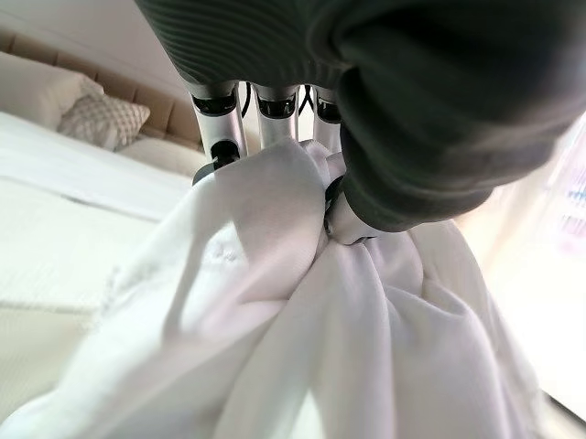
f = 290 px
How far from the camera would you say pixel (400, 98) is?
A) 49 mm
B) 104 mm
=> A)
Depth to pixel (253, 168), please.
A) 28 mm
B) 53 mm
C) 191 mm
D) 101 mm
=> D)
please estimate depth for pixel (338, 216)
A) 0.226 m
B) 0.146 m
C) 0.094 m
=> C)
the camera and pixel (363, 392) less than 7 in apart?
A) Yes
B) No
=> A)
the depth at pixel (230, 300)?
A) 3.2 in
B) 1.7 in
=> A)
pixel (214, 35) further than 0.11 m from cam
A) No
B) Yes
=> A)
